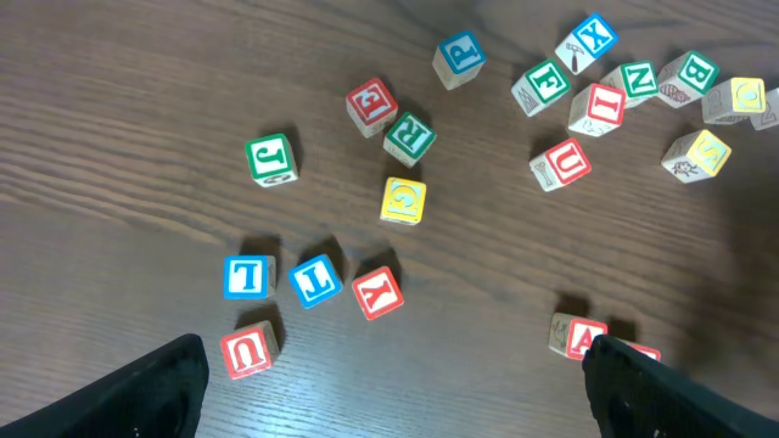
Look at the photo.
Q1. need width of the cube at 699,152
Report lengths in centimetres. Leave out the unit.
A1. 4.1

Q2. What would you say the width of the red-lettered block at 377,291 is? Report lengths in centimetres. Leave out the unit.
A2. 3.1

Q3. Can you tell how far the cube at 699,152 is from the camera? Report lengths in centimetres. Leave out the unit.
A3. 31.5

Q4. How far is the red-lettered block at 377,291 from where the picture was taken? Report lengths in centimetres. Leave out the unit.
A4. 28.6

